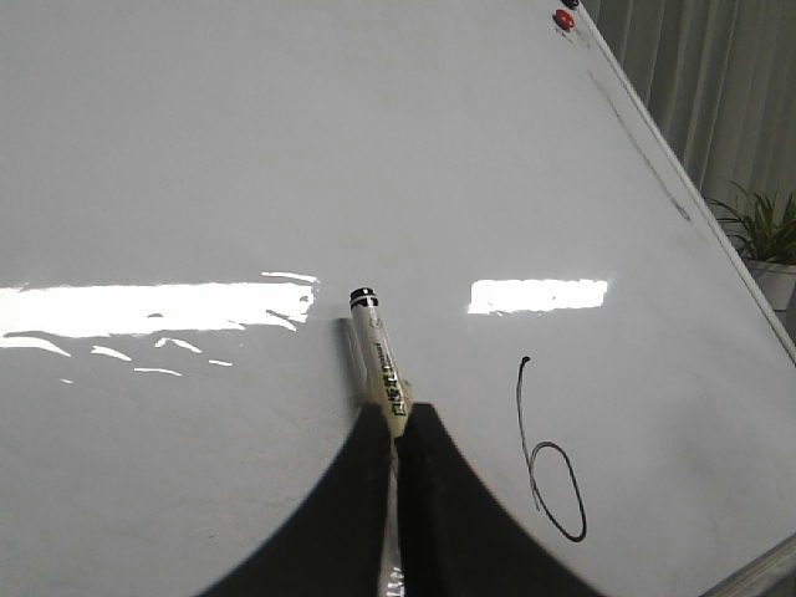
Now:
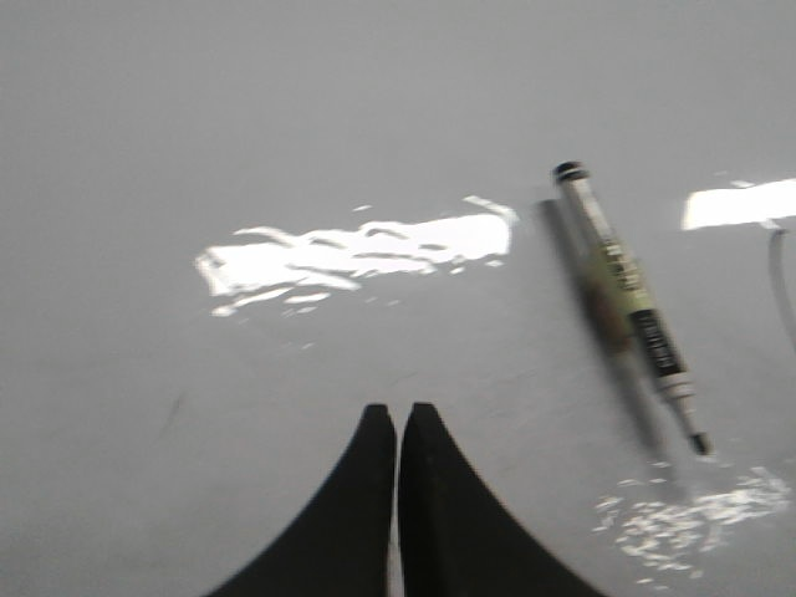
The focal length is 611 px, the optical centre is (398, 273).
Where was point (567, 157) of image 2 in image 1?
[363, 277]
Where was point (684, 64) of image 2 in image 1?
[468, 203]
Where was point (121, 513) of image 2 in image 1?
out of view
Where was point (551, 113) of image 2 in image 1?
[353, 235]
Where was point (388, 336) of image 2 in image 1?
[167, 452]
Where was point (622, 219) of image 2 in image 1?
[405, 339]
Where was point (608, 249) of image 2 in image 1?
[388, 374]
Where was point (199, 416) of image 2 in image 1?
out of view
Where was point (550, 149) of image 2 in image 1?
[349, 269]
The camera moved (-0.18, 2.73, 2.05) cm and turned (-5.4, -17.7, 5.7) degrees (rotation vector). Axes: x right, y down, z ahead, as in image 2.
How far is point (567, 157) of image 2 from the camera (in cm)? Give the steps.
In image 1: (363, 277)
Lens distortion: small
Corrected for the turn = (363, 277) rotated by (5.4, 17.7, -5.7) degrees = (553, 212)
Shift in y = 212 - 157 = 55 px
Pixels from centre = 212 - 273 = -61 px
Depth = (focal length × move down - pixels from centre × move ahead) / shift = (611 × 2.73 - (-61) × 2.05) / 55 = (1668.03 - (-125.05)) / 55 = 1793.08 / 55 = 32.6 cm
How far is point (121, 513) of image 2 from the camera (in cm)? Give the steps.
In image 1: out of view, so can't triangulate
Estimated depth ≈ 20.1 cm
